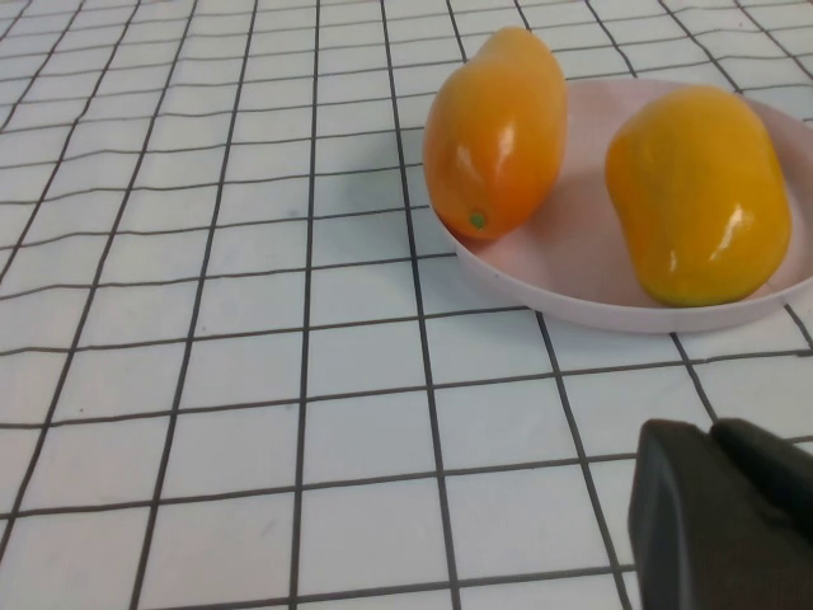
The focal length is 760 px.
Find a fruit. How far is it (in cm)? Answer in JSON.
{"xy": [496, 134], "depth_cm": 30.6}
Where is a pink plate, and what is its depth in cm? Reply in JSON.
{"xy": [563, 263], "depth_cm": 33.4}
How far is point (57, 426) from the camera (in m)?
0.291
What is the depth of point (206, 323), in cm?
32.7
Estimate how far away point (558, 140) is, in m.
0.333
